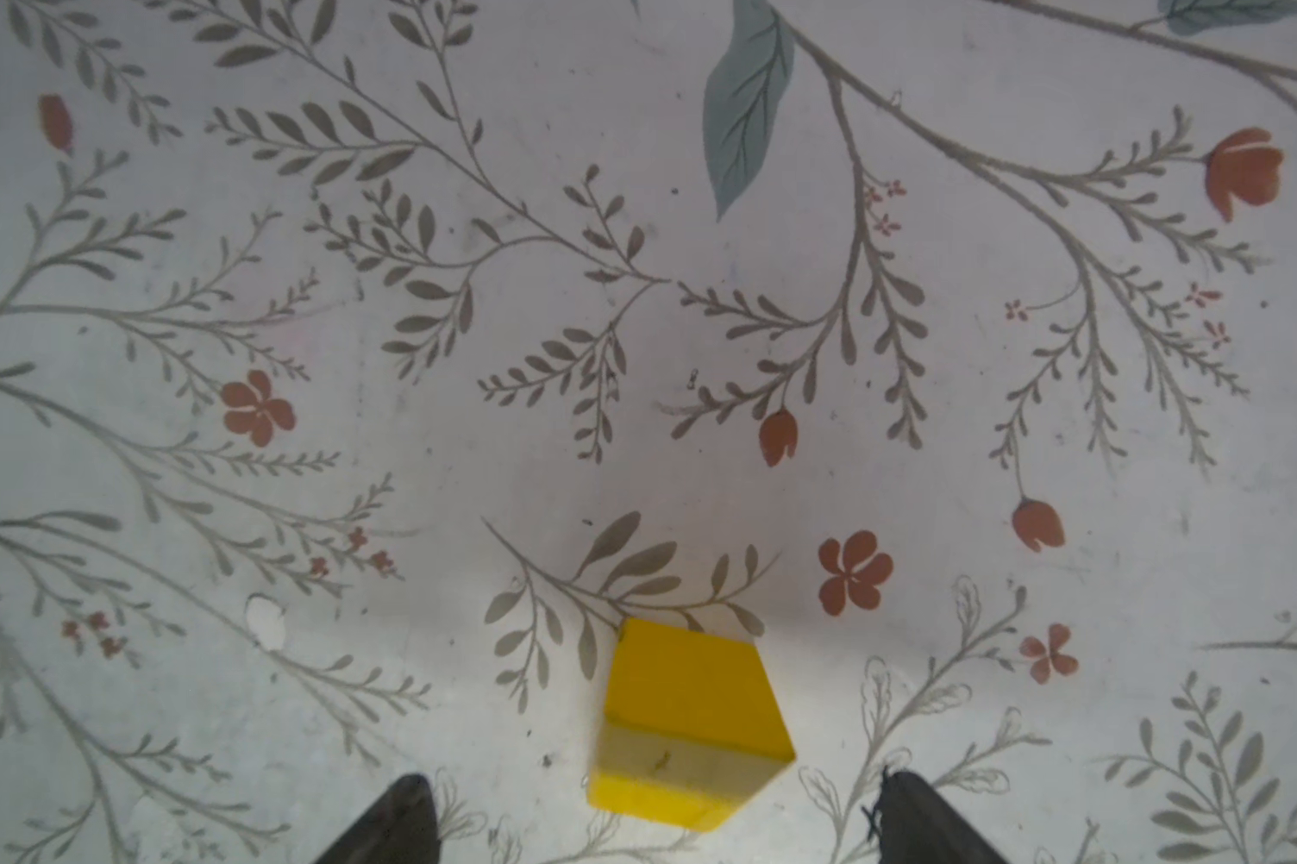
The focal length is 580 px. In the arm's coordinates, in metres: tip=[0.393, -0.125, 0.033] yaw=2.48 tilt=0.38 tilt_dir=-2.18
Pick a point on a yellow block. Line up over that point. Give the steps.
Yellow block: pixel (692, 738)
Where the gripper would land: (660, 802)
Error right in the image ≈ 0.005 m
Error up in the image ≈ 0.015 m
Image right, in the arm's axes = (cos(yaw), sin(yaw)) = (cos(2.48), sin(2.48)) = (-0.789, 0.614)
Image up, in the arm's axes = (-sin(yaw), cos(yaw)) = (-0.614, -0.789)
Move = error right × image right + error up × image up = 0.005 × (-0.789, 0.614) + 0.015 × (-0.614, -0.789) = (-0.013, -0.009) m
Goal = tip + move = (0.393, -0.125) + (-0.013, -0.009) = (0.380, -0.134) m
Length of the move = √((-0.013)² + (-0.009)²) = 0.016 m
Already lined up (within 0.02 m)? 0.016 < 0.02, so yes
